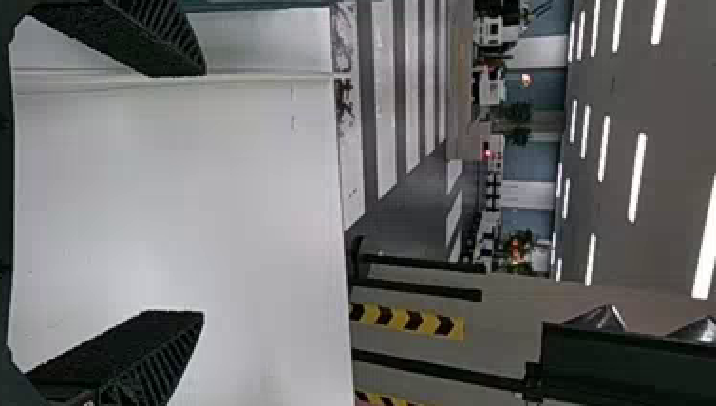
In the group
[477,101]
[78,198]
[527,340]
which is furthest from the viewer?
[477,101]

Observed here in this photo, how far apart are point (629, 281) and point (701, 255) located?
7.541ft

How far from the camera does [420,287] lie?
2471mm

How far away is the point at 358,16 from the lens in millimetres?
2711

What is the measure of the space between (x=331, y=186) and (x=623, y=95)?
7.498 metres

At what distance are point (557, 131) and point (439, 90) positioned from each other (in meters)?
8.755

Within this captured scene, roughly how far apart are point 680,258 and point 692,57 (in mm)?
2051

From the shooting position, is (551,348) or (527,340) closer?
(551,348)

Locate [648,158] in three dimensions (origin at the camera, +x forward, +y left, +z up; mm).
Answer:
(5263, -3760, 578)

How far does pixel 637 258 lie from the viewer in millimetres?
5443

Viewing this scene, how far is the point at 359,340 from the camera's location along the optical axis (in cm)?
273.8

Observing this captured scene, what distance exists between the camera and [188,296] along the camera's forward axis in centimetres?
38.1

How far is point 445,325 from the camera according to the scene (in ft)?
8.105

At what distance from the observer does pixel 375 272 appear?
3.285m

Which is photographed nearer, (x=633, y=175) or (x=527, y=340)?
(x=527, y=340)

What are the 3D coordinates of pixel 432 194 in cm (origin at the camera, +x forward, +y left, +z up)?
(561.9, -100.9, 11.8)

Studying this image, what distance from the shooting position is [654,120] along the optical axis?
16.833 ft

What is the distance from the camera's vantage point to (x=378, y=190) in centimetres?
336.5

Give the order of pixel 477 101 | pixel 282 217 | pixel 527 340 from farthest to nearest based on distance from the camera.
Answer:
pixel 477 101
pixel 527 340
pixel 282 217

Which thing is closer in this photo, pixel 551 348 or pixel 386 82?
pixel 551 348

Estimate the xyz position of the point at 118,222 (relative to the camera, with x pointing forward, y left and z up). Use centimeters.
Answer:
(30.7, 17.9, -1.5)

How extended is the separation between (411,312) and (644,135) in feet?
15.650

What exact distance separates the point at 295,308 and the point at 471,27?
25.816 feet
